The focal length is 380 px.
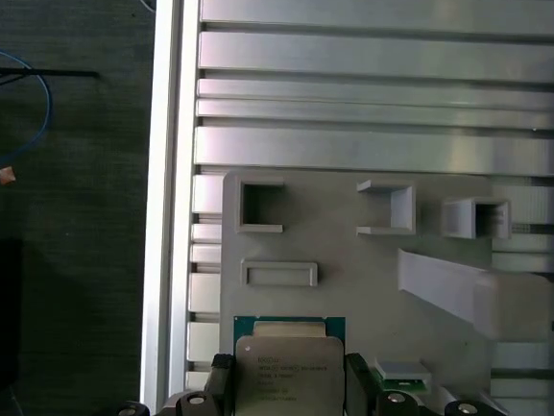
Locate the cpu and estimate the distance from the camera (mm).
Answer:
[287,379], 142 mm

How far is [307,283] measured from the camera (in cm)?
29.3

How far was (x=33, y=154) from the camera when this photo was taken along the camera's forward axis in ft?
3.755

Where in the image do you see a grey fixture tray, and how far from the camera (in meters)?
(352, 260), 0.303 meters

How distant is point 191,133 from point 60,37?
1132mm

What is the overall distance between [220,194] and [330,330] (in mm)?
175

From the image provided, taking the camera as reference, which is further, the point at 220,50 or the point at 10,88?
the point at 10,88

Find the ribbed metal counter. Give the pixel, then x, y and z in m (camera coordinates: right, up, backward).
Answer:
[381,67], at (0.087, 0.116, -0.313)

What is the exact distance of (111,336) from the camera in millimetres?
1130

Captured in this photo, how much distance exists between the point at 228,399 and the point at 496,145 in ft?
0.968

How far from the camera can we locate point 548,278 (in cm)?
31.2

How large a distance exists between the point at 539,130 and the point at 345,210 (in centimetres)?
17.8

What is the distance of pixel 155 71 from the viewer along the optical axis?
31.1 cm

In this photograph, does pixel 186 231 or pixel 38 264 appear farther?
pixel 38 264

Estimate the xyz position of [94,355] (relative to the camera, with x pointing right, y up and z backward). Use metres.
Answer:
(-0.546, -0.443, -1.127)

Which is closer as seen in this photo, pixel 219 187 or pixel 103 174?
pixel 219 187

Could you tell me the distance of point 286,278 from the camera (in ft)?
0.961

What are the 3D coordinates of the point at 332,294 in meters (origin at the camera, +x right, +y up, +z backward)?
(0.044, -0.069, -0.302)

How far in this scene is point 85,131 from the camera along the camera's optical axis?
1.147 meters

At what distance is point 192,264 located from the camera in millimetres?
310
